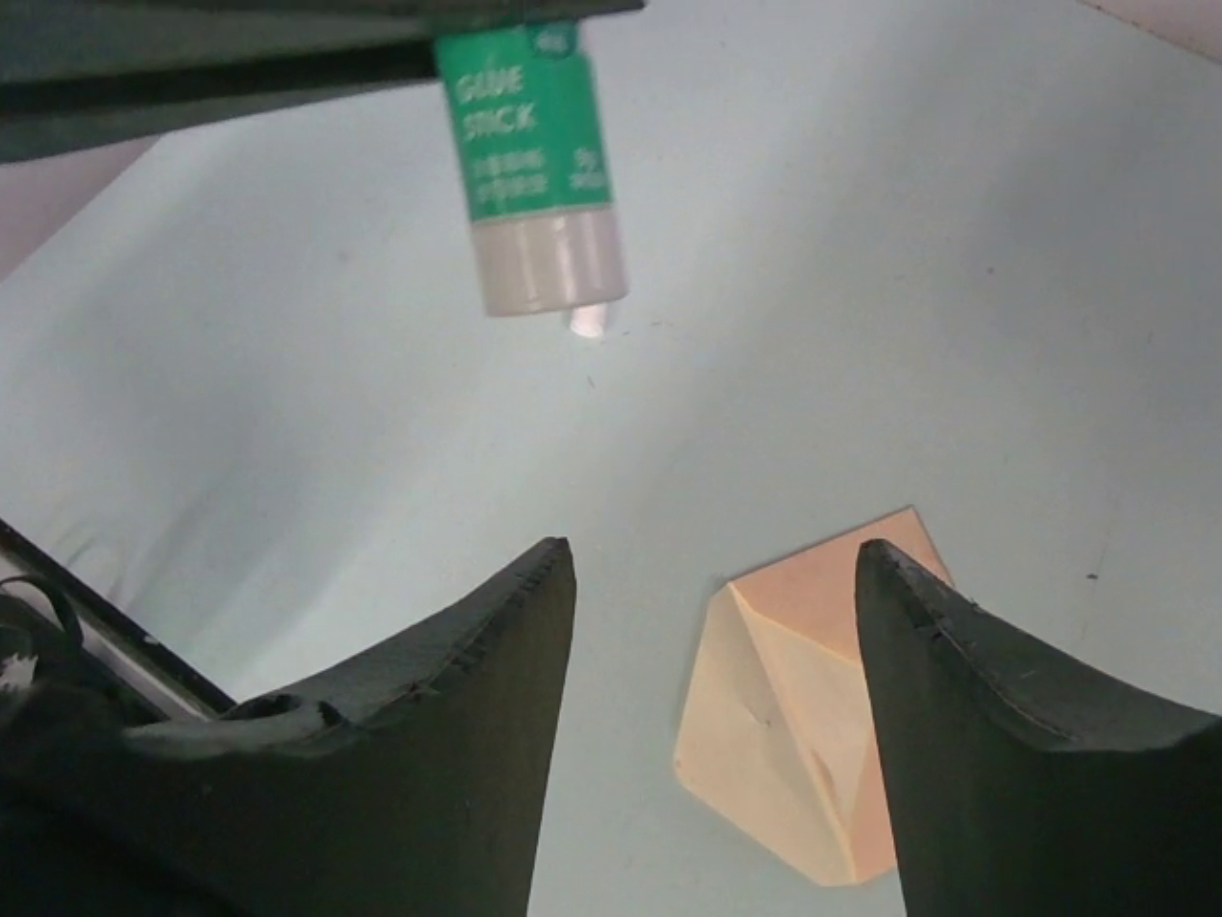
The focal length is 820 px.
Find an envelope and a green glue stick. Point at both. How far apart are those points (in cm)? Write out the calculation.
Envelope: pixel (778, 765), depth ~ 41.4 cm
Green glue stick: pixel (520, 85), depth ~ 9.7 cm
Difference across the image ~ 20.5 cm
Depth difference = 41.4 - 9.7 = 31.7 cm
Straight-line distance = sqrt(difference across the image**2 + depth difference**2) = sqrt(20.5**2 + 31.7**2) = 37.8 cm
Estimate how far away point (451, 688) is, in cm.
8.3
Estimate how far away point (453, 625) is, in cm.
10.2
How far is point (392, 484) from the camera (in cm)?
46.7
